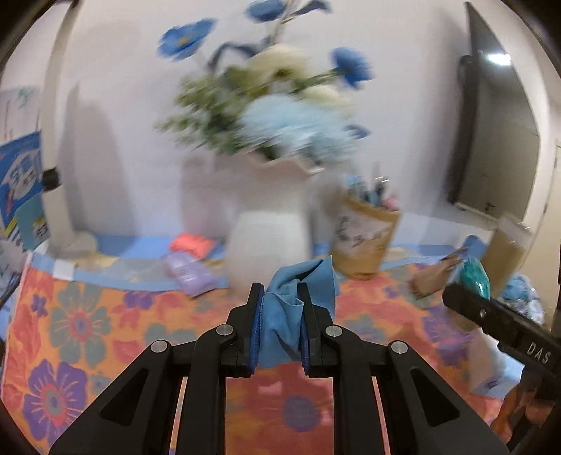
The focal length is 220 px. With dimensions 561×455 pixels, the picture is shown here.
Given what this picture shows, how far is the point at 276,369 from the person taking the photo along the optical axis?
0.180m

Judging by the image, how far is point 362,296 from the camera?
0.957ft

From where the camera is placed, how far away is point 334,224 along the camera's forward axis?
0.413 meters

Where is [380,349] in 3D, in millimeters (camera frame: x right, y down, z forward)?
(39, 45, 68)

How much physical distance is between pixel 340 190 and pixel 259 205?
9.02 inches

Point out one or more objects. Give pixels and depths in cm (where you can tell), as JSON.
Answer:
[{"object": "coral packet", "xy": [192, 243], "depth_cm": 30.7}, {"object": "teal pack", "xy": [474, 278]}, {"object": "lilac packet", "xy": [187, 275], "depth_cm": 23.8}, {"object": "dark wall-mounted screen", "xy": [491, 133]}, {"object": "bunched blue cloth", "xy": [282, 327], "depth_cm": 9.2}]

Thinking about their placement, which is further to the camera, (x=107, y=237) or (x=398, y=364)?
(x=107, y=237)

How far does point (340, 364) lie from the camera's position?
0.193 feet

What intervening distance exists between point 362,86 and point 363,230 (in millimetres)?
246

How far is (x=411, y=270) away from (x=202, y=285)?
384mm

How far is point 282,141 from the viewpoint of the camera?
14.4 centimetres

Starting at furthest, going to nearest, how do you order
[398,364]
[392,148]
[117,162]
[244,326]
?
[392,148] → [117,162] → [244,326] → [398,364]

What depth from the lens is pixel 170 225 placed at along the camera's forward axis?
13.06 inches

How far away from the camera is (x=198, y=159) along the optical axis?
293 mm

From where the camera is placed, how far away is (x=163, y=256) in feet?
0.959

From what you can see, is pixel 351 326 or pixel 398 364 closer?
pixel 398 364

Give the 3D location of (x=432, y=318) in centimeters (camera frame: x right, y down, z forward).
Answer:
(25.0, 13.9, 26.8)

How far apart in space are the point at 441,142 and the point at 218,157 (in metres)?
0.486
